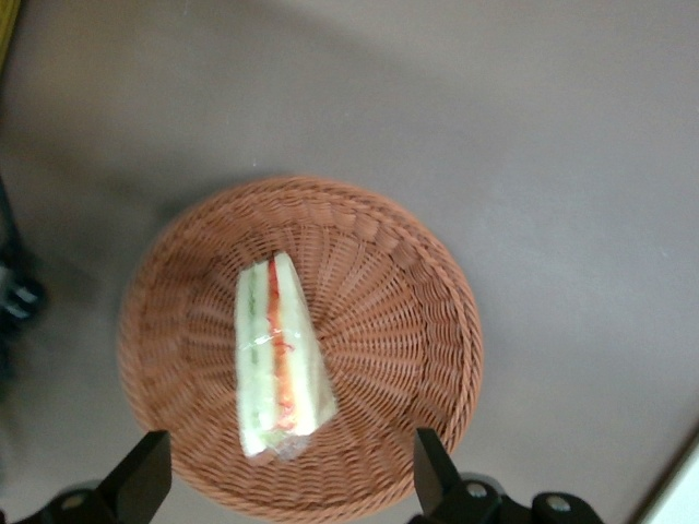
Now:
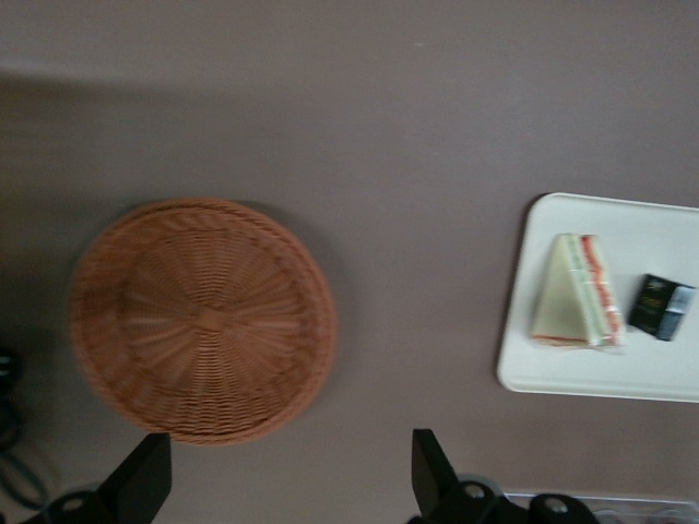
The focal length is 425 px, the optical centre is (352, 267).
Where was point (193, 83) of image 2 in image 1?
[408, 53]
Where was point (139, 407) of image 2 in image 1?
[166, 424]
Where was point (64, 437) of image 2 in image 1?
[54, 418]
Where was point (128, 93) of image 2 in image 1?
[324, 35]
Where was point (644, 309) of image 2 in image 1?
out of view
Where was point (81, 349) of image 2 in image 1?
[132, 325]
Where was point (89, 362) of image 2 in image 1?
[133, 344]
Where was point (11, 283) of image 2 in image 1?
[80, 206]
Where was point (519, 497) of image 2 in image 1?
out of view
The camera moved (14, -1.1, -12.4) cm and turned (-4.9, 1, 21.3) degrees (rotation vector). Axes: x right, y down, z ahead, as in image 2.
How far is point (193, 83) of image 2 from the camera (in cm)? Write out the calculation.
Same point in image 1: (408, 53)
Lens distortion: small
Without the rotation = (408, 53) rotated by (4.9, -1, -21.3) degrees = (311, 1)
Disparity in x = 311 - 193 = 118 px
Pixels from centre = 311 - 352 = -41 px
Depth = (focal length * move right - pixels from centre * move ahead) / disparity = (425 * 14 - (-41) * (-12.4)) / 118 = (5950 - 508.4) / 118 = 5441.6 / 118 = 46.1 cm
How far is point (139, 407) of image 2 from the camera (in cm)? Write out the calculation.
Same point in image 1: (166, 424)
Lens distortion: small
Without the rotation = (166, 424) rotated by (4.9, -1, -21.3) degrees = (225, 441)
Disparity in x = 225 - 139 = 86 px
Pixels from centre = 225 - 352 = -127 px
Depth = (focal length * move right - pixels from centre * move ahead) / disparity = (425 * 14 - (-127) * (-12.4)) / 86 = (5950 - 1574.8) / 86 = 4375.2 / 86 = 50.9 cm
